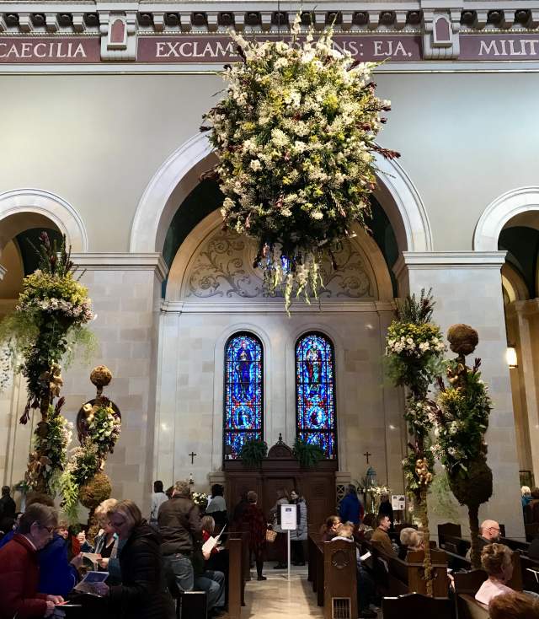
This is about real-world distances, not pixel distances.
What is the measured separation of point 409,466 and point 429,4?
8448 millimetres

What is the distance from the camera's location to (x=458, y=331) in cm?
650

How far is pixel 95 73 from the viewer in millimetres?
11602

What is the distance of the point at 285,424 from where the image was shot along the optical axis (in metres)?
14.9

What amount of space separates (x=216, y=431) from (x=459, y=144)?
819 centimetres

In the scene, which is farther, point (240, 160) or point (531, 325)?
point (531, 325)

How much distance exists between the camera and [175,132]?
11.4 m

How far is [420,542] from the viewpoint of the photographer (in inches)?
266

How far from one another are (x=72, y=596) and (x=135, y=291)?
699cm

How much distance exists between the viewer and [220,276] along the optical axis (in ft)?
53.0

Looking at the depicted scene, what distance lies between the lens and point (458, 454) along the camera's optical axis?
617cm

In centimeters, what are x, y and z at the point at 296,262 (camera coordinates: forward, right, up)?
(513, 22, 38)

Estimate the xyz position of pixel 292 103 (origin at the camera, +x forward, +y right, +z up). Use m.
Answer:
(4.83, 0.18, 1.57)

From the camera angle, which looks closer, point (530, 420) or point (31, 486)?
point (31, 486)

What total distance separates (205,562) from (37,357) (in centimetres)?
332

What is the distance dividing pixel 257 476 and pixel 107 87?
862 centimetres

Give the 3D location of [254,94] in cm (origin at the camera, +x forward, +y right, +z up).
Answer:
(503, -12, 171)

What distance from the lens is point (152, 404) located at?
34.4 feet

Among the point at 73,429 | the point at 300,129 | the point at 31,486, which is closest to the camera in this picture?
the point at 300,129

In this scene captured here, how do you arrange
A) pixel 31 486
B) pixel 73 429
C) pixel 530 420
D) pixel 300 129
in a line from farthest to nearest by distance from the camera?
pixel 530 420 > pixel 73 429 > pixel 31 486 > pixel 300 129

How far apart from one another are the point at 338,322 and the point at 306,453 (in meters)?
3.34

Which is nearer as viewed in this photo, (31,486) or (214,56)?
(31,486)

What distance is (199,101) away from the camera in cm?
1154
